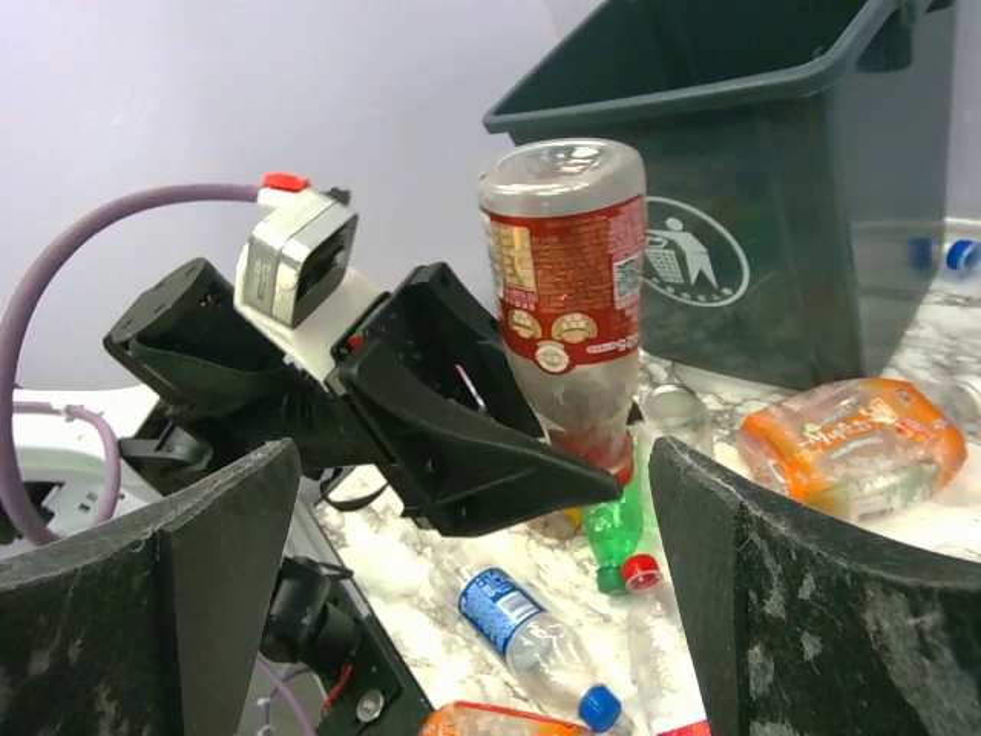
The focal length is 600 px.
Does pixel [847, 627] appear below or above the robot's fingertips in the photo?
below
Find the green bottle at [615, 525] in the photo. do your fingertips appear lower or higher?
higher
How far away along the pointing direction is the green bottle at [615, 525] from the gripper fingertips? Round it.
17cm
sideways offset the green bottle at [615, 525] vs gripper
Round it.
12cm right
